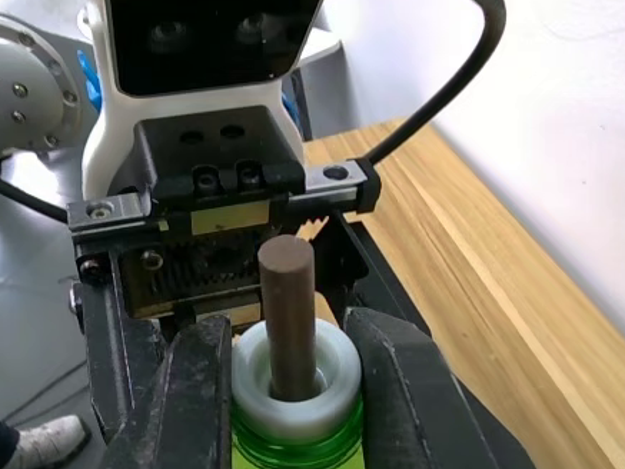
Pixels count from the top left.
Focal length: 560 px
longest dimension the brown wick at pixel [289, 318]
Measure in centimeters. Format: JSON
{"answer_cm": 2.5}
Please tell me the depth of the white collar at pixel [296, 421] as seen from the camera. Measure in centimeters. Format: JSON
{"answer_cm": 8.1}
